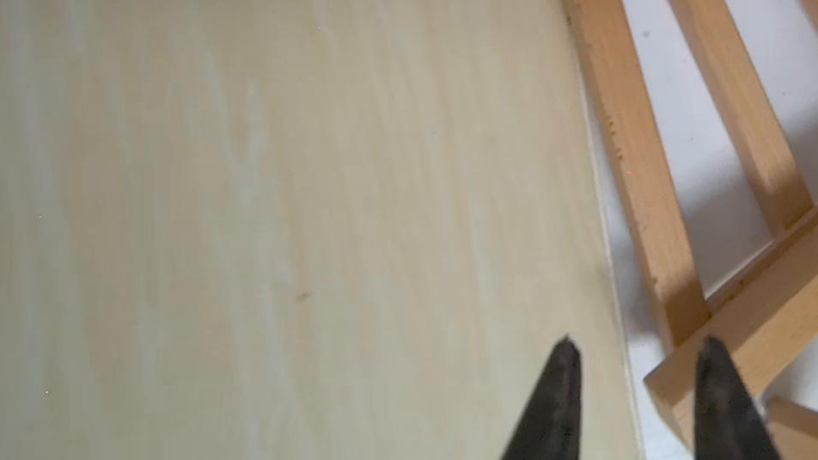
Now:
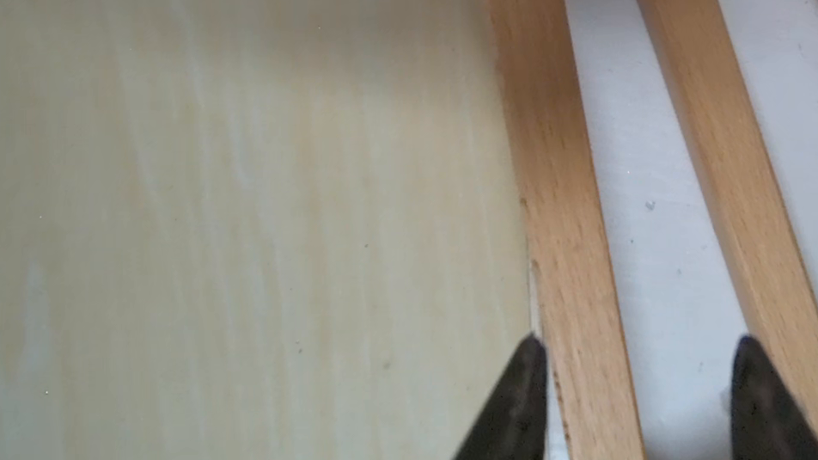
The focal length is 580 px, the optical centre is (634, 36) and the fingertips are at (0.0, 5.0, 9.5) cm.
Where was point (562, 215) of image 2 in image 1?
[602, 12]
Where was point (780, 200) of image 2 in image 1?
[730, 16]
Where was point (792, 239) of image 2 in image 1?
[741, 42]
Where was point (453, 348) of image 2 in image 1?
[534, 128]
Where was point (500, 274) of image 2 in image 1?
[558, 75]
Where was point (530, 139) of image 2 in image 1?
out of view
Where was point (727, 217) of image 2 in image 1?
[698, 27]
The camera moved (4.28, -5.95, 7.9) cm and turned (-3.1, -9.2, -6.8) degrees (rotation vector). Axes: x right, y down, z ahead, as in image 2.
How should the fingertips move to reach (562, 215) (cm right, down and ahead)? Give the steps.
In image 1: (602, 12)
Lens distortion: small
Corrected for the turn = (602, 12) rotated by (3.1, 9.2, 6.8) degrees = (700, -18)
Shift in y = -18 - 215 = -233 px
Pixels from centre = -18 - 36 = -54 px
Depth = (focal length * move down - pixels from centre * move ahead) / shift = (580 * (-5.95) - (-54) * 7.9) / (-233) = (-3451 - (-426.6)) / (-233) = -3024.4 / (-233) = 13.0 cm
Right of the camera: about -1.6 cm
Down from the camera: about 3.7 cm
From the fingertips = (right, down, depth) - fingertips = (-1.6, 3.7, 13.0) - (0.0, 5.0, 9.5) = (-1.6, -1.3, 3.5) cm
Is that point where the fingertips would close? no
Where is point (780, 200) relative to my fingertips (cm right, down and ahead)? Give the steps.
In image 1: (730, 16)
Lens distortion: small
Corrected for the turn = (730, 16) rotated by (3.1, 9.2, 6.8) degrees = (833, 1)
Shift in y = 1 - 200 = -199 px
Pixels from centre = 1 - 36 = -35 px
Depth = (focal length * move down - pixels from centre * move ahead) / shift = (580 * (-5.95) - (-35) * 7.9) / (-199) = (-3451 - (-276.5)) / (-199) = -3174.5 / (-199) = 16.0 cm
Right of the camera: about 4.0 cm
Down from the camera: about 4.2 cm
From the fingertips = (right, down, depth) - fingertips = (4.0, 4.2, 16.0) - (0.0, 5.0, 9.5) = (4.0, -0.8, 6.5) cm
Is that point where the fingertips would close? no
